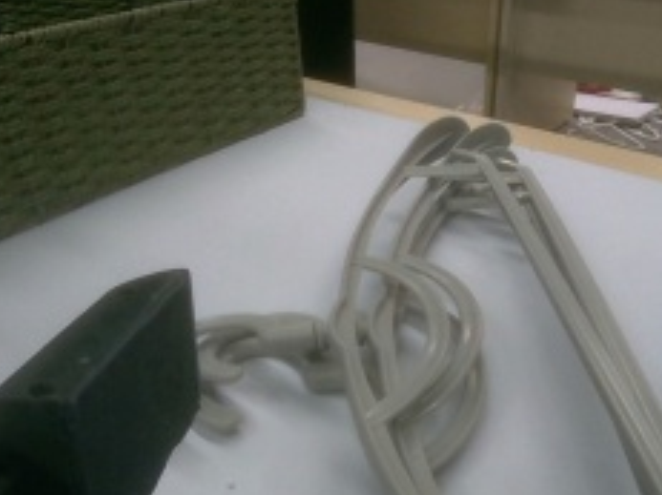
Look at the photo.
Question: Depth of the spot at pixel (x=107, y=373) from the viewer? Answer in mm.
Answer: 72 mm

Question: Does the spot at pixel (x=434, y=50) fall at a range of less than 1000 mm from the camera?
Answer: nope

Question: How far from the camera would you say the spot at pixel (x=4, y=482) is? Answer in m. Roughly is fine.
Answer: 0.07 m

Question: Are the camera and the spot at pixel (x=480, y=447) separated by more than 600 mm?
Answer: nope

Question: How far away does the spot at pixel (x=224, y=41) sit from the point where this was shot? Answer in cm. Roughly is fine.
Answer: 51 cm

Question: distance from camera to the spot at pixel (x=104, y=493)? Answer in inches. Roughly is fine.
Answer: 3 in

